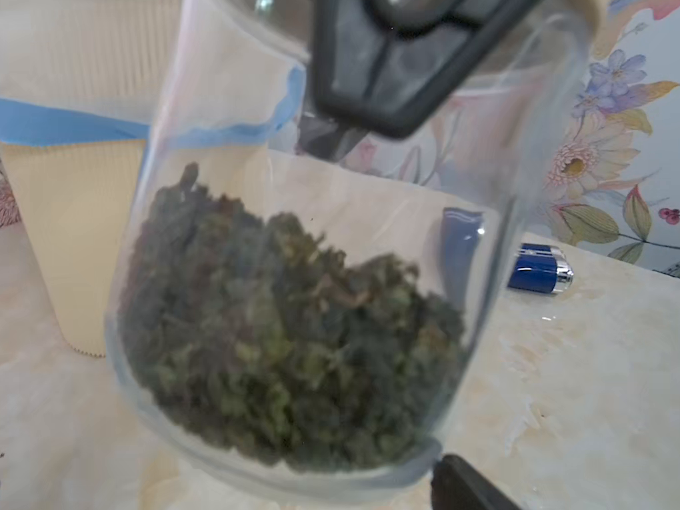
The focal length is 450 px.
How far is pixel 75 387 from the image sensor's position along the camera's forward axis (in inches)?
13.48

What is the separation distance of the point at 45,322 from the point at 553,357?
1.557ft

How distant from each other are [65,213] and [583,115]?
24.26 inches

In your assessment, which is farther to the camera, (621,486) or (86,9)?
(621,486)

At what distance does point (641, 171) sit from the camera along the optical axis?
2.121 ft

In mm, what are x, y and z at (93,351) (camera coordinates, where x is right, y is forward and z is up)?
(-221, 366, -83)

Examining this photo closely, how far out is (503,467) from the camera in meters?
0.365

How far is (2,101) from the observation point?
0.229 metres

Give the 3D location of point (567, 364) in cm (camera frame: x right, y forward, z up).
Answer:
(18.3, 46.1, -8.6)

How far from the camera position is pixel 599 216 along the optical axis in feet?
2.255

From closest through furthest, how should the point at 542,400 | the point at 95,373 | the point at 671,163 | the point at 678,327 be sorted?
the point at 95,373, the point at 542,400, the point at 678,327, the point at 671,163

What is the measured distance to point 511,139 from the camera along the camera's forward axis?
0.088 metres

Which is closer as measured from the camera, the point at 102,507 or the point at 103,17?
the point at 103,17

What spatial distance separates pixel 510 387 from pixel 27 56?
16.78 inches

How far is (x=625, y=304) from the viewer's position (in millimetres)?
549

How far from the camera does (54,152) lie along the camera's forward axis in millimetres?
257

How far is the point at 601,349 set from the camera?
1.594 ft

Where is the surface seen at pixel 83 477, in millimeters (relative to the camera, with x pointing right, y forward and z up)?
(-179, 288, -148)

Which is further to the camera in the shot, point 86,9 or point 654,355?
point 654,355

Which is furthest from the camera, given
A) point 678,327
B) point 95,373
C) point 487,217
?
point 678,327

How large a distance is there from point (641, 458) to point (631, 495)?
0.036 metres

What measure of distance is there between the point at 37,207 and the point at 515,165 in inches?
12.63

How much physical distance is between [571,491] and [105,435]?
32.6 centimetres
